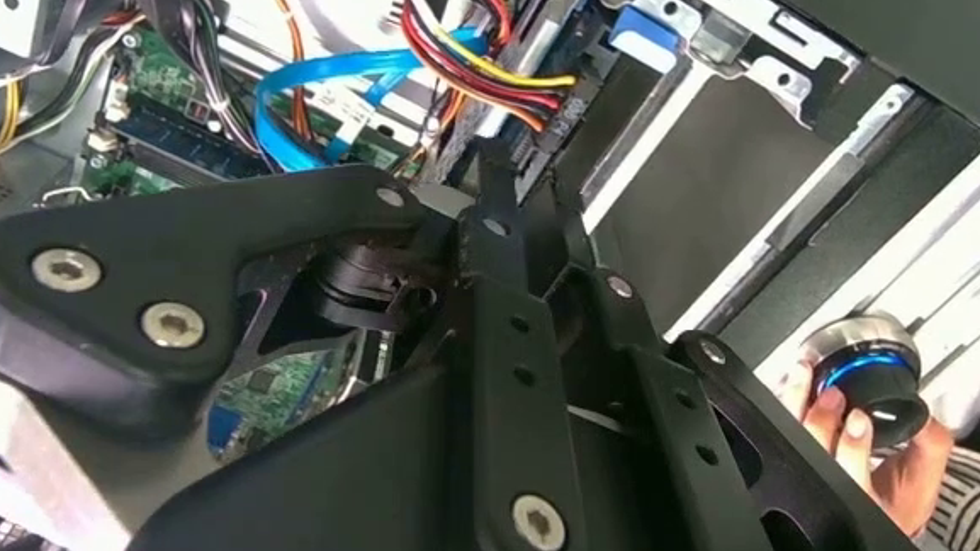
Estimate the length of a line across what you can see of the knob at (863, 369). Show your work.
True span: about 8.5 cm
Edge pixels: (854, 315), (878, 456)
Apparent span = sqrt((878 - 854)^2 + (456 - 315)^2) = 143 px
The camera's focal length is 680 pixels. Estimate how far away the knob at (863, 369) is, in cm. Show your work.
Distance = focal length * true span / apparent span = 680 * 8.5 / 143 = 40.4 cm
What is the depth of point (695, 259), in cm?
24.4
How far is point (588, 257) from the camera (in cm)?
13.1
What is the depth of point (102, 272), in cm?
7.0
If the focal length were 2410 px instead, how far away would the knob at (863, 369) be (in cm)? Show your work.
Distance = focal length * true span / apparent span = 2410 * 8.5 / 143 = 143.3 cm
